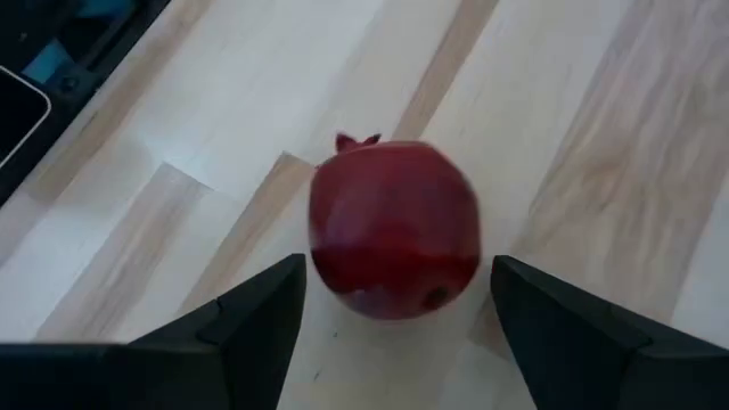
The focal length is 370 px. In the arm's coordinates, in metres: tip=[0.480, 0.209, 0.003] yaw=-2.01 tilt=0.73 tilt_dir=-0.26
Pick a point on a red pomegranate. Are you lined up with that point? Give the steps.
Red pomegranate: pixel (394, 228)
Where the gripper would land if it went straight down: (400, 269)
Offset right in the image ≈ 0.001 m
Offset up in the image ≈ 0.005 m
Image right, in the arm's axes = (cos(yaw), sin(yaw)) = (cos(-2.01), sin(-2.01)) = (-0.425, -0.905)
Image up, in the arm's axes = (-sin(yaw), cos(yaw)) = (0.905, -0.425)
Move = offset right × image right + offset up × image up = 0.001 × (-0.425, -0.905) + 0.005 × (0.905, -0.425) = (0.004, -0.003) m
New position = tip + move = (0.480, 0.209) + (0.004, -0.003) = (0.484, 0.206) m
Distance to move = √(0.004² + (-0.003)²) = 0.005 m
Lined up (within 0.02 m)? 0.005 < 0.02, so yes
